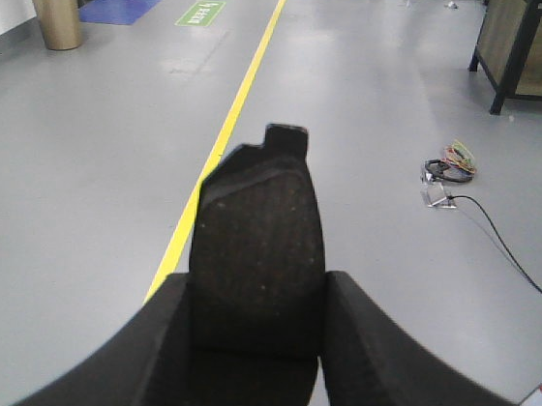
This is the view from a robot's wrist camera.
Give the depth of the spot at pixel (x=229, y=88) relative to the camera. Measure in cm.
Around 267.5 cm.
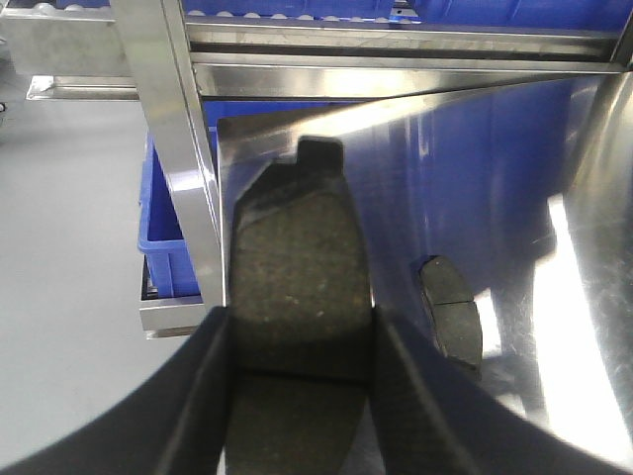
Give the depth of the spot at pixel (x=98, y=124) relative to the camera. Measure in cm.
Around 195.7 cm.
